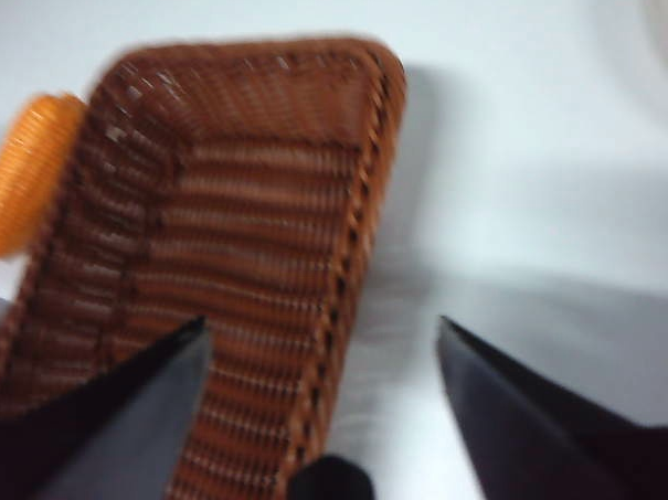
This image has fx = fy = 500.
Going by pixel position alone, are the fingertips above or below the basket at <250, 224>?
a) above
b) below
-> b
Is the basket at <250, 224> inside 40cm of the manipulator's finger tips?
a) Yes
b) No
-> a
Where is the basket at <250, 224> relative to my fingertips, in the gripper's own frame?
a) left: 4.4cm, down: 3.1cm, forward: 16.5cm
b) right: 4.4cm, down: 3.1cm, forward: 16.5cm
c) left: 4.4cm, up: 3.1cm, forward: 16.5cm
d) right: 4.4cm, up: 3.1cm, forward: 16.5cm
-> a
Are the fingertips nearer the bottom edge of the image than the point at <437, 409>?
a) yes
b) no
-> b
